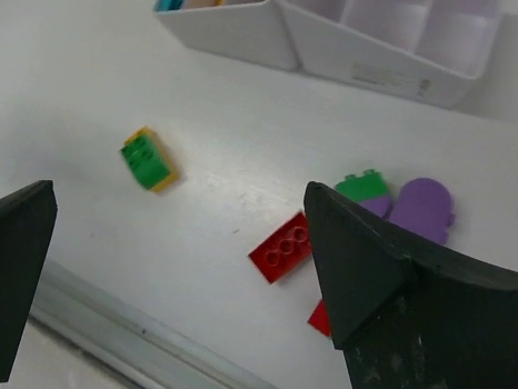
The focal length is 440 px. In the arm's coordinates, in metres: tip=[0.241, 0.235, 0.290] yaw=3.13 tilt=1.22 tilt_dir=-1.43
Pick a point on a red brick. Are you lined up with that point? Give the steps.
Red brick: at (285, 248)
Going straight down, the gripper lands at: (311, 246)
Offset right in the picture ≈ -0.019 m
Offset up in the picture ≈ -0.002 m
Picture right, in the arm's axes = (cos(yaw), sin(yaw)) = (cos(3.13), sin(3.13)) = (-1.000, 0.012)
Picture up, in the arm's axes = (-sin(yaw), cos(yaw)) = (-0.012, -1.000)
Move = offset right × picture right + offset up × picture up = -0.019 × (-1.000, 0.012) + (-0.002) × (-0.012, -1.000) = (0.019, 0.002) m
Goal = tip + move = (0.241, 0.235) + (0.019, 0.002) = (0.260, 0.237) m
Length of the move = √(0.019² + 0.002²) = 0.019 m
Lined up (within 0.02 m)? 0.019 < 0.02, so yes
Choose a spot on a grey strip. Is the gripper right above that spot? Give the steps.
Grey strip: at (109, 329)
Going straight down, the gripper lands at: (311, 246)
Offset right in the picture ≈ -0.208 m
Offset up in the picture ≈ -0.077 m
Picture right, in the arm's axes = (cos(yaw), sin(yaw)) = (cos(3.13), sin(3.13)) = (-1.000, 0.012)
Picture up, in the arm's axes = (-sin(yaw), cos(yaw)) = (-0.012, -1.000)
Move = offset right × picture right + offset up × picture up = -0.208 × (-1.000, 0.012) + (-0.077) × (-0.012, -1.000) = (0.209, 0.075) m
Goal = tip + move = (0.241, 0.235) + (0.209, 0.075) = (0.450, 0.310) m
Length of the move = √(0.209² + 0.075²) = 0.222 m
Lined up (within 0.02 m)? 0.222 ≥ 0.02, so no
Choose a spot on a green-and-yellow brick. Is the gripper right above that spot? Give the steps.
Green-and-yellow brick: at (149, 158)
Going straight down, the gripper lands at: (311, 246)
Offset right in the picture ≈ -0.142 m
Offset up in the picture ≈ 0.085 m
Picture right, in the arm's axes = (cos(yaw), sin(yaw)) = (cos(3.13), sin(3.13)) = (-1.000, 0.012)
Picture up, in the arm's axes = (-sin(yaw), cos(yaw)) = (-0.012, -1.000)
Move = offset right × picture right + offset up × picture up = -0.142 × (-1.000, 0.012) + 0.085 × (-0.012, -1.000) = (0.141, -0.087) m
Goal = tip + move = (0.241, 0.235) + (0.141, -0.087) = (0.382, 0.148) m
Length of the move = √(0.141² + (-0.087)²) = 0.166 m
Lined up (within 0.02 m)? 0.166 ≥ 0.02, so no
